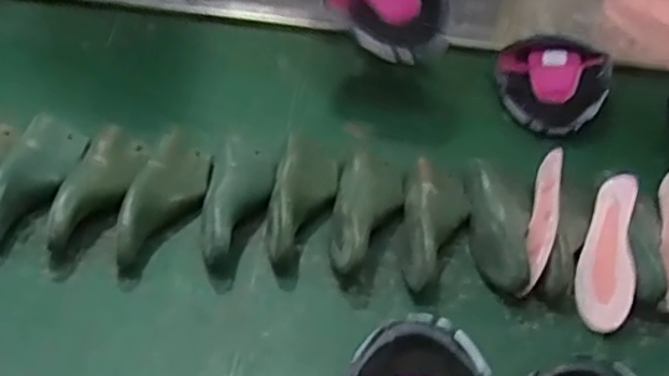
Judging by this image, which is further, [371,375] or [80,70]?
[80,70]

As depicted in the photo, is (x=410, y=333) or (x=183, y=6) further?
(x=183, y=6)

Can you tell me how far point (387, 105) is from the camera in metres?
1.080

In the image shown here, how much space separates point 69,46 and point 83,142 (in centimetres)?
22.5

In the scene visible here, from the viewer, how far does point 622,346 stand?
2.816 feet

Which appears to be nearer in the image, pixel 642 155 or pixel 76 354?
pixel 76 354

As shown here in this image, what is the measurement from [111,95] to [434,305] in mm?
598

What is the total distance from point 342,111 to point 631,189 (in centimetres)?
41.2

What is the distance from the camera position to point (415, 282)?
33.13 inches

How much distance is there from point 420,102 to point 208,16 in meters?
0.371

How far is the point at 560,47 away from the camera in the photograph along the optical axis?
1.107 m

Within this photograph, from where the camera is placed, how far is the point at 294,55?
1.122 m

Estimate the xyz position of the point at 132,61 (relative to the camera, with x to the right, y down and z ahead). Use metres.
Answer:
(-0.319, -0.199, 1.135)

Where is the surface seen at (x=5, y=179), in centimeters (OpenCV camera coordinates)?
(-39.2, -1.0, 85.6)

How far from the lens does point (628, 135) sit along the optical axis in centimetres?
102.5

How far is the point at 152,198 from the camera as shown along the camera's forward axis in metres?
0.856

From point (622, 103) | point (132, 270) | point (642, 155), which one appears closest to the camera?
point (132, 270)

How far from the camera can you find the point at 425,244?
845 mm

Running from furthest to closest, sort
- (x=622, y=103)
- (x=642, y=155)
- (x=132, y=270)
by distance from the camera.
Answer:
(x=622, y=103)
(x=642, y=155)
(x=132, y=270)

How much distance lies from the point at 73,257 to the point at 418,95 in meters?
0.540

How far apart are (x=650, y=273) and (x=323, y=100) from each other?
20.03 inches

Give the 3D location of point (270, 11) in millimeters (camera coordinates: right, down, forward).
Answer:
(-101, -279, 1138)

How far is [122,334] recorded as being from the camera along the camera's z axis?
0.820m
